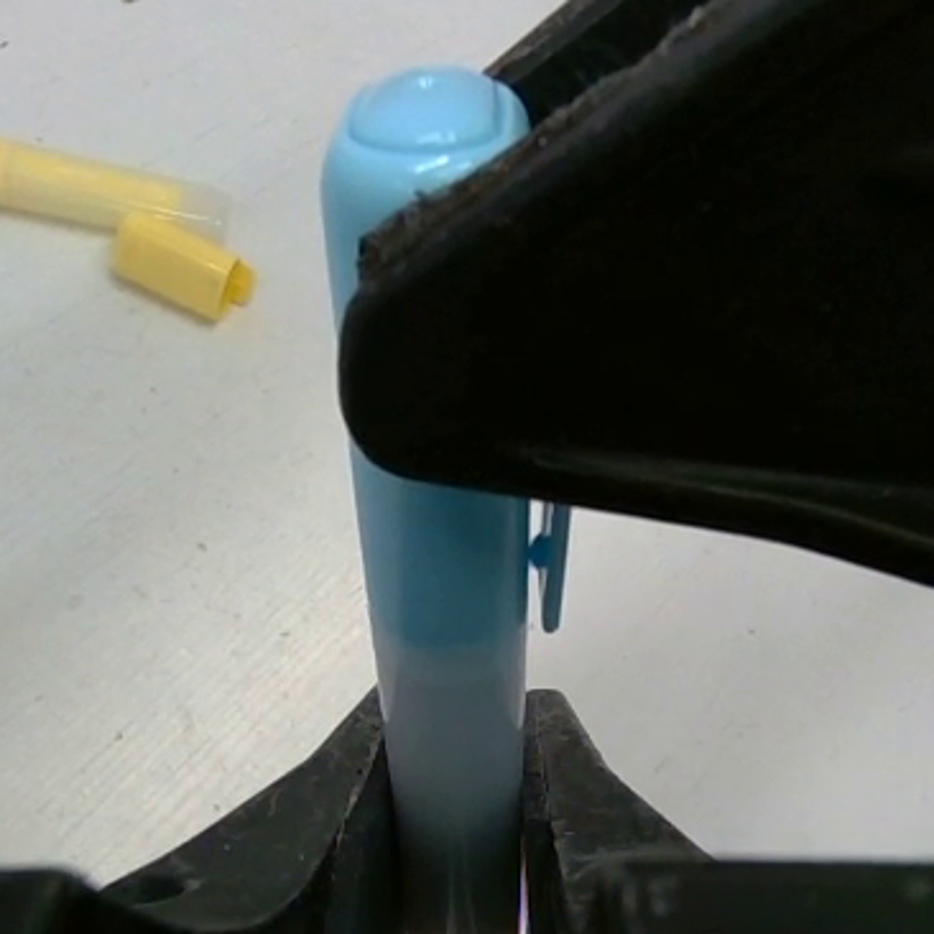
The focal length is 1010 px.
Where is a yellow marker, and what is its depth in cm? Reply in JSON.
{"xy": [3, 172], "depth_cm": 33.2}
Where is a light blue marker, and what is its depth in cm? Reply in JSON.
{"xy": [452, 555], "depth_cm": 8.3}
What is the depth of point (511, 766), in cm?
10.2
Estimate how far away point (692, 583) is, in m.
0.37
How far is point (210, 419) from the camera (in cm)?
33.4
